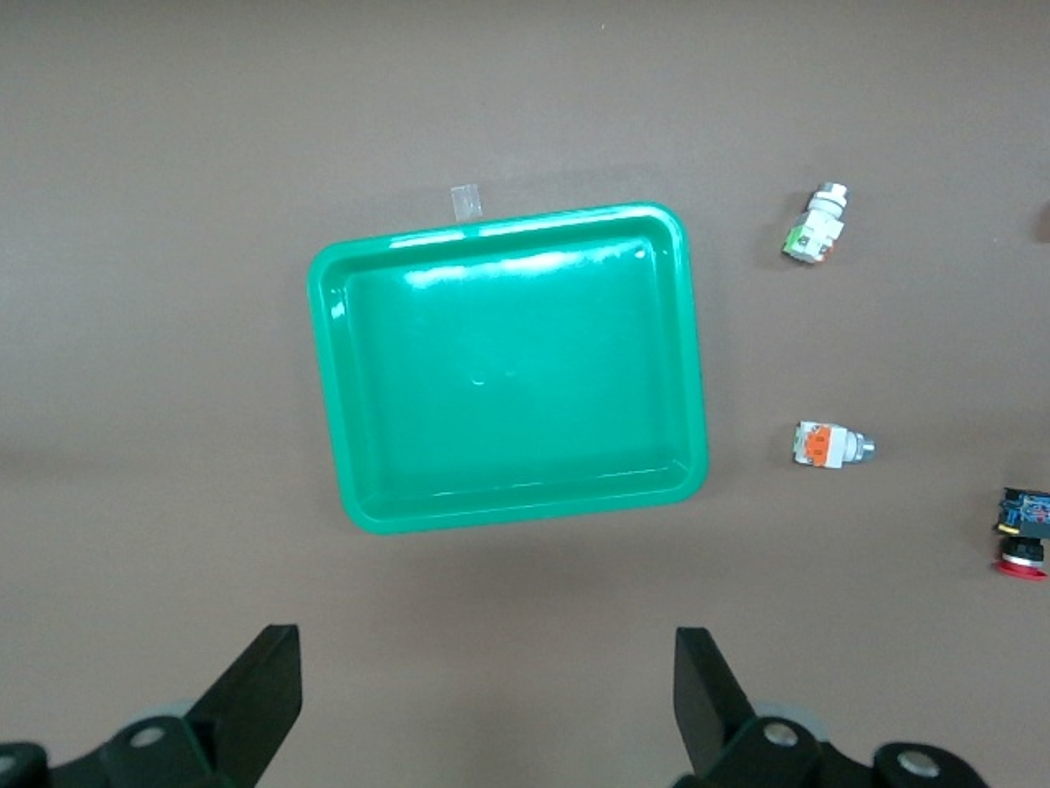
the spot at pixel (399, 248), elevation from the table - 2.7 cm
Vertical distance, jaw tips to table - 43.5 cm
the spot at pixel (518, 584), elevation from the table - 0.0 cm
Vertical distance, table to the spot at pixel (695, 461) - 3.0 cm
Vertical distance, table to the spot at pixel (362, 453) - 1.9 cm
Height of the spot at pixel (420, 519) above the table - 3.9 cm
